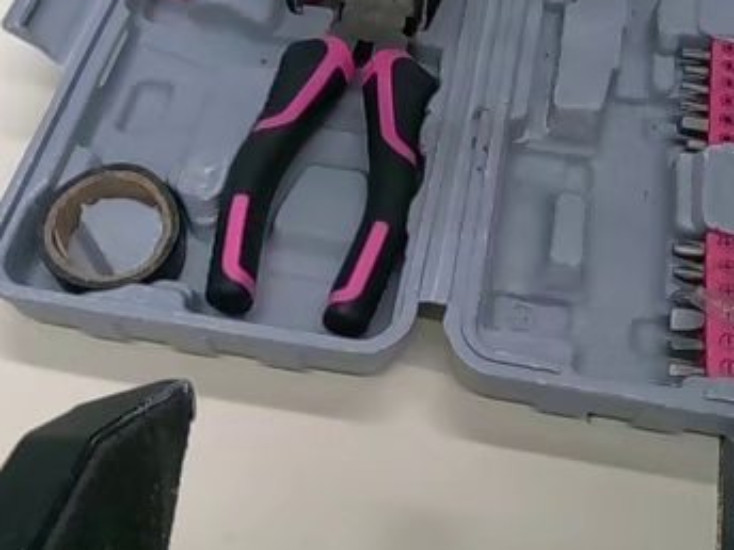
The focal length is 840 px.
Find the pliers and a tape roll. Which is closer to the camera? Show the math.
Pliers: at (370, 35), depth ~ 27.1 cm
Tape roll: at (114, 180), depth ~ 24.4 cm
Compare the depths: 24.4 < 27.1
Closer: tape roll
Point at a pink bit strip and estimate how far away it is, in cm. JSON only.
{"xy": [336, 58], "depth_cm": 26.3}
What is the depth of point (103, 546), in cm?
7.1
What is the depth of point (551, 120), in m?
0.262
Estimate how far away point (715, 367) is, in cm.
21.6
